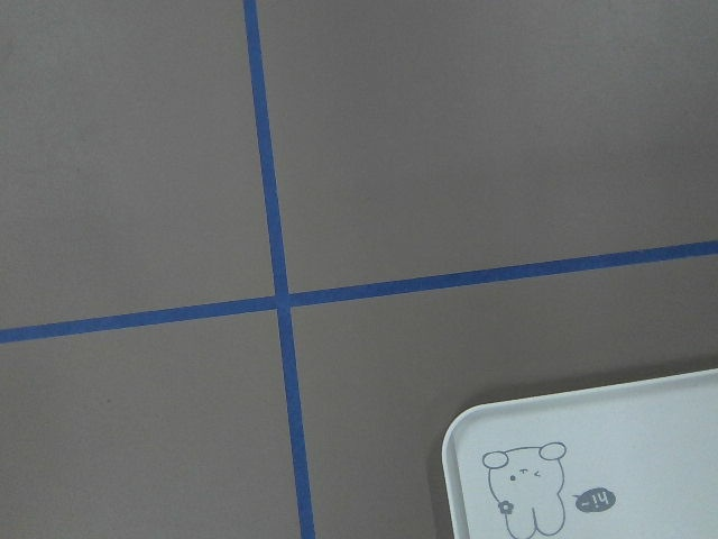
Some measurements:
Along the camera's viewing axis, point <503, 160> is 15.6 inches out.
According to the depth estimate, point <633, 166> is 15.5 inches from the camera.
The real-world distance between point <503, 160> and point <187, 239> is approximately 9.7 inches.
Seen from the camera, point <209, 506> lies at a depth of 14.7 inches.
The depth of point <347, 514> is 14.7 inches.
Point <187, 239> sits 15.5 inches from the camera.
